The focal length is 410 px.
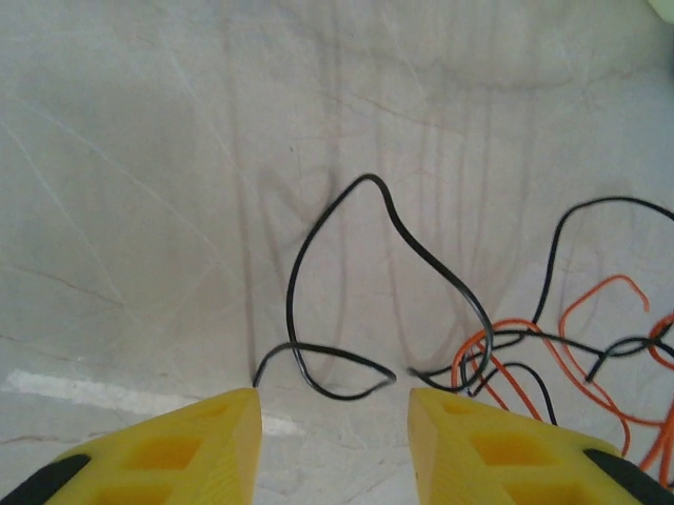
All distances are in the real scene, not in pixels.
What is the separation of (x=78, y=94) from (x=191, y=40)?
28 mm

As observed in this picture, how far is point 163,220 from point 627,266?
0.668ft

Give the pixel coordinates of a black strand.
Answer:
[294, 276]

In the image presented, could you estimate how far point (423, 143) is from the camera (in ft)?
0.423

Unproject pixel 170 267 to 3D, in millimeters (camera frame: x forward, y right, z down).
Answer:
(106, -41, 4)

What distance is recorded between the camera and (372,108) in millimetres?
119

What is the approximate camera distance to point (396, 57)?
11.8cm

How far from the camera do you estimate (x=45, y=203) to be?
0.298 feet

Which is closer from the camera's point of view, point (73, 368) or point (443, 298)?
point (73, 368)

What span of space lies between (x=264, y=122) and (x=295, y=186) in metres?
0.019

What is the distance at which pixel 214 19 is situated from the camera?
0.096 meters

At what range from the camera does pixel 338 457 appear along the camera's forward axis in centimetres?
14.6

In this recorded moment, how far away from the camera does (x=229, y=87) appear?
10.1cm

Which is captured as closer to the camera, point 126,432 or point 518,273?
point 126,432

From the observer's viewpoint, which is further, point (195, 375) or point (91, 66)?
point (195, 375)

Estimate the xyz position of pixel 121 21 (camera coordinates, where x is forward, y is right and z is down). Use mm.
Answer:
(88, -45, -50)

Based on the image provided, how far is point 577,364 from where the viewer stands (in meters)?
0.197

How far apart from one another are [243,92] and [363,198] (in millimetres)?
45
